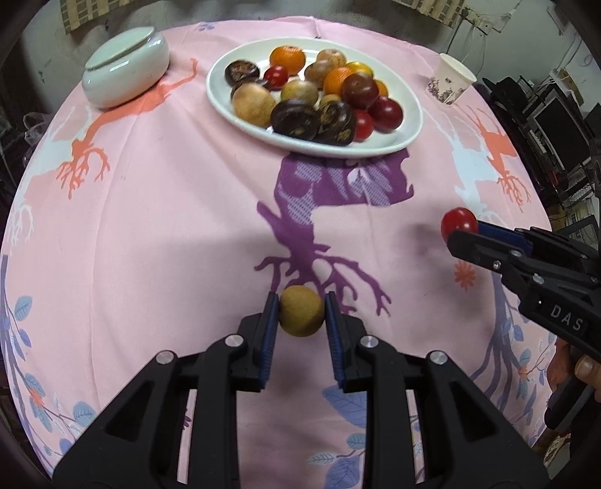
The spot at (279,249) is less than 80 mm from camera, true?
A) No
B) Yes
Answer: A) No
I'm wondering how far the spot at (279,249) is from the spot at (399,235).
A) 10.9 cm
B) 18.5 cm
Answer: A) 10.9 cm
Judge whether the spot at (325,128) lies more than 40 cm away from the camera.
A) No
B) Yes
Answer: A) No
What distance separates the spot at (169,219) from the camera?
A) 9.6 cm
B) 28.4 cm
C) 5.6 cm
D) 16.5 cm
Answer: D) 16.5 cm
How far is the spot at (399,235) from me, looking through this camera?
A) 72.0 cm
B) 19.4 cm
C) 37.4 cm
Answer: B) 19.4 cm
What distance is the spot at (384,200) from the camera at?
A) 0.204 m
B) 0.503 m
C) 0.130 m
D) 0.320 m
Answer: A) 0.204 m
